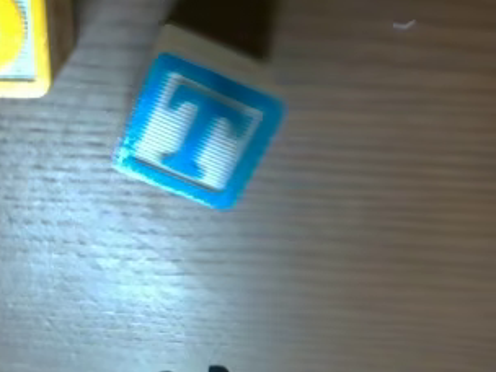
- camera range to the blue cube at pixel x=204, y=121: 117 mm
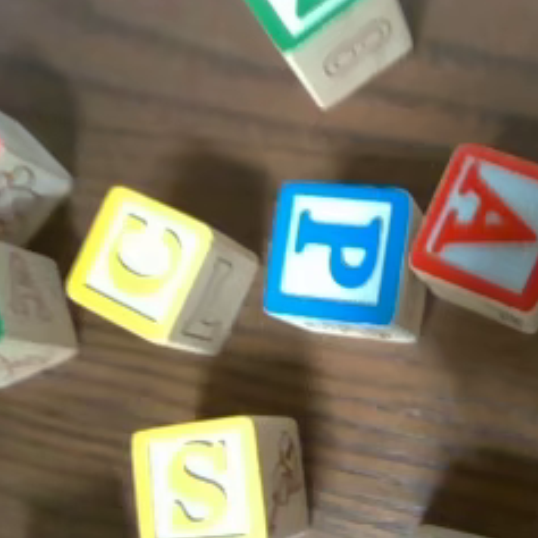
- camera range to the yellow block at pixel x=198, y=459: 163 mm
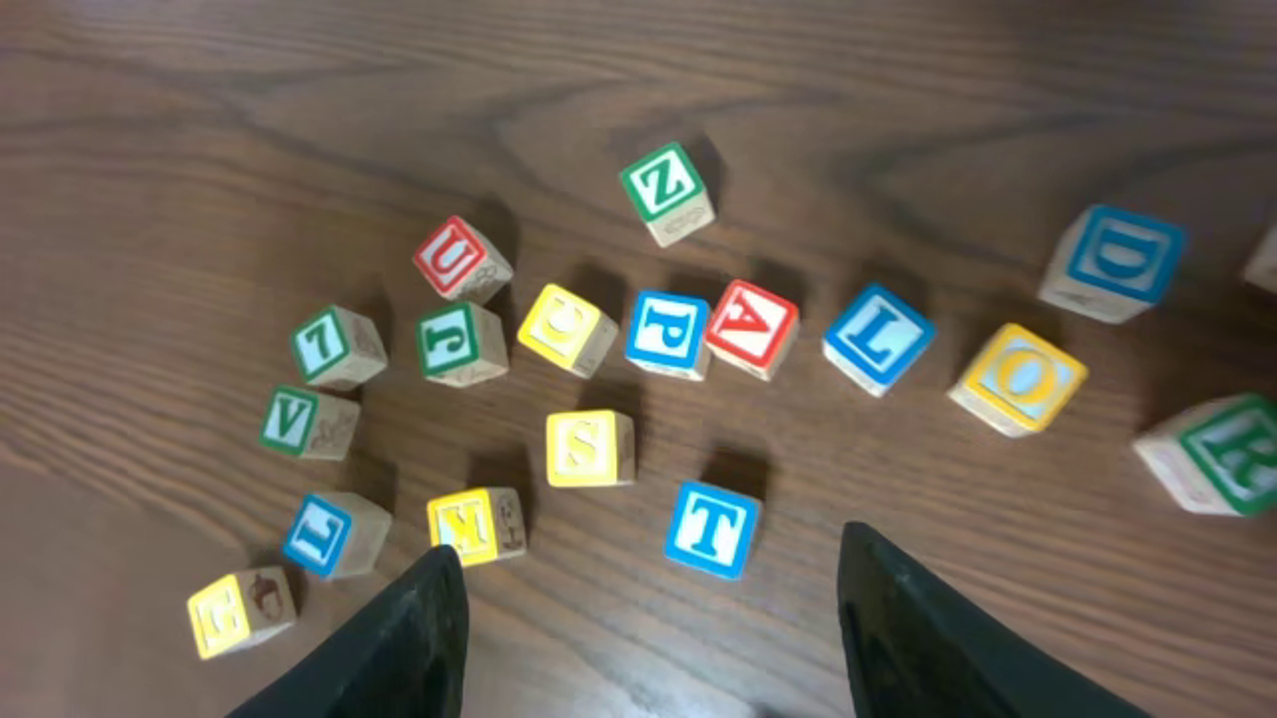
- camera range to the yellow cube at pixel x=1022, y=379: 229 mm
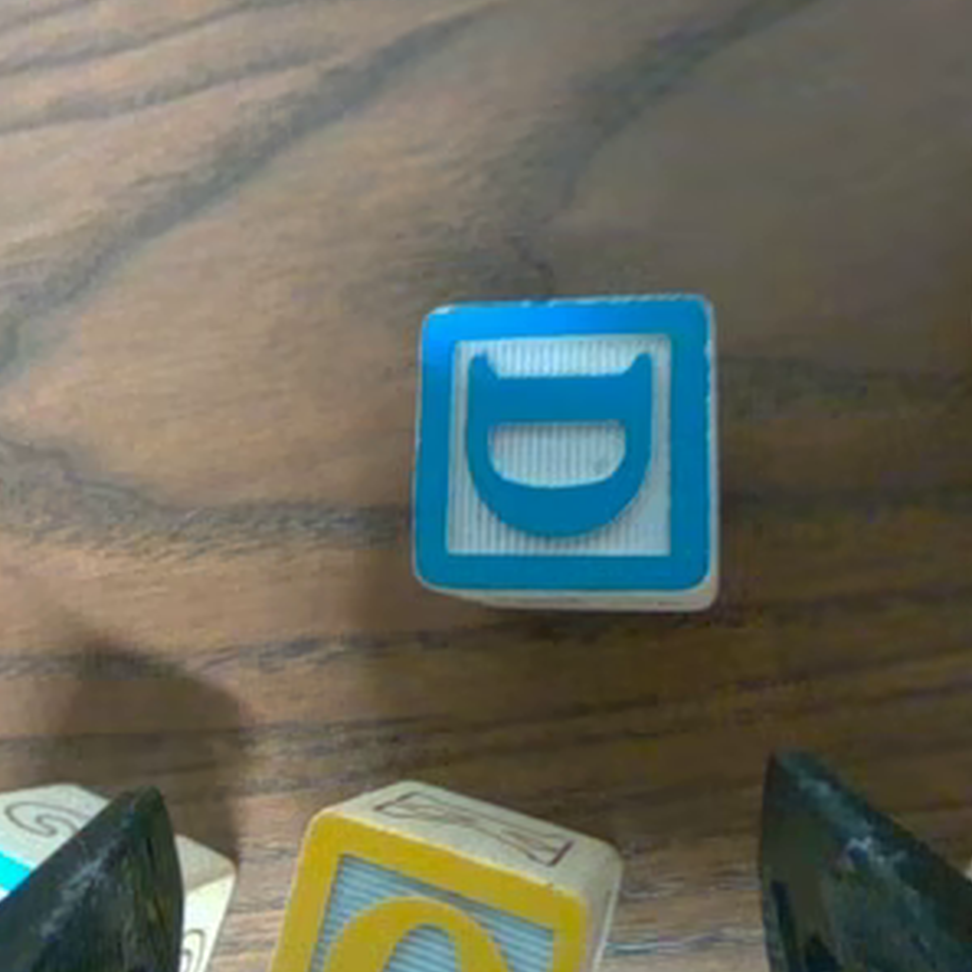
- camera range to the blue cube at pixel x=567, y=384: 108 mm
